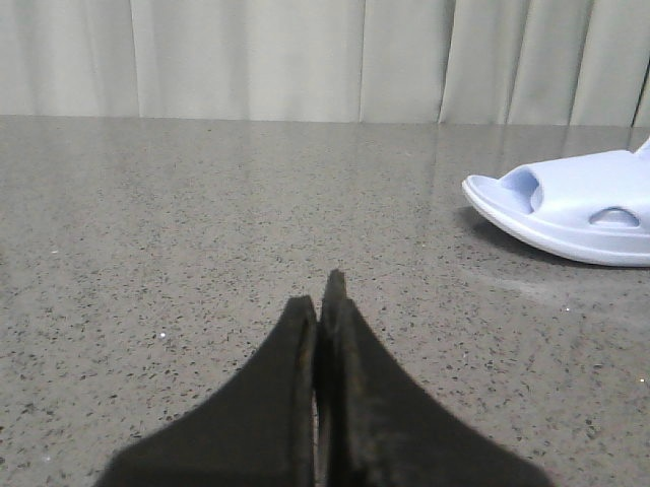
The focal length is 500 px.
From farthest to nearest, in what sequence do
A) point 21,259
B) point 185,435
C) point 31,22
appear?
point 31,22, point 21,259, point 185,435

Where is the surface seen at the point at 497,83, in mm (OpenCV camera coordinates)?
(247, -198, 722)

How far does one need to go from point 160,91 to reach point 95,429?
594 millimetres

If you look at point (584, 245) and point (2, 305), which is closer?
point (2, 305)

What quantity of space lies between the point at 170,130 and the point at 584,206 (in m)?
0.515

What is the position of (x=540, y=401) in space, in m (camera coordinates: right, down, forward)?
(0.095, 0.079, 0.221)

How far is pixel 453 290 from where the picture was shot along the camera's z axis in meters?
0.306

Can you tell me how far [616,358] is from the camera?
249mm

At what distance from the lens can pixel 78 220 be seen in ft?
1.284

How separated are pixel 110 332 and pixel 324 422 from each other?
0.641 ft

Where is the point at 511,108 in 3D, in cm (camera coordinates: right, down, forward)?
(27.4, -16.7, 73.9)

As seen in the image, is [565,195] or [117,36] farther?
[117,36]

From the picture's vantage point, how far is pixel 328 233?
0.378 m

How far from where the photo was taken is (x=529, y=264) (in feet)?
1.117

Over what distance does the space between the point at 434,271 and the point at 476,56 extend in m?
0.476

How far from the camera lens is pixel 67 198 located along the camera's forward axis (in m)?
0.434

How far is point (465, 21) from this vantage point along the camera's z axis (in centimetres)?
67.7

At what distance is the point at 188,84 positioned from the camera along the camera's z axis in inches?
27.97

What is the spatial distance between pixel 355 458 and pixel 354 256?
0.927 feet

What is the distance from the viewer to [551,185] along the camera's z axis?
35.4cm

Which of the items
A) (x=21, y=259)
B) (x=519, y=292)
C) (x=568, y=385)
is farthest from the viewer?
(x=21, y=259)

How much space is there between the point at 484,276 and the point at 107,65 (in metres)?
0.601
